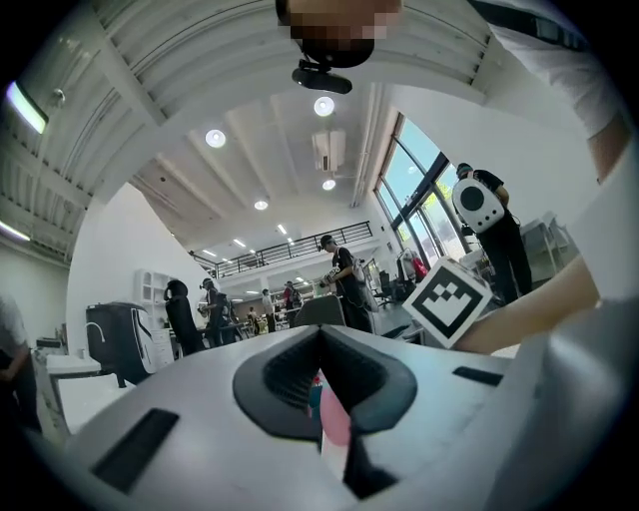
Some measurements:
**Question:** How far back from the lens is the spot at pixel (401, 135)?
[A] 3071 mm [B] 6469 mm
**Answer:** A

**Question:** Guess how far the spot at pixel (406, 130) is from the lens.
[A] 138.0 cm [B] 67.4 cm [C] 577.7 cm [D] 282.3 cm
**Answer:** D

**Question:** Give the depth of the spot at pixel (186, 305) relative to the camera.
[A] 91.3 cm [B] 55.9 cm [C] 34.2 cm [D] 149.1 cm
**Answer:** A

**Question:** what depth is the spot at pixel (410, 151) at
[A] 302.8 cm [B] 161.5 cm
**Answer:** A

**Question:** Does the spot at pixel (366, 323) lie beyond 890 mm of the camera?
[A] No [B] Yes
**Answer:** B

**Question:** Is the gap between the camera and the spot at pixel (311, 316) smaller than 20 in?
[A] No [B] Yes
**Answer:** A

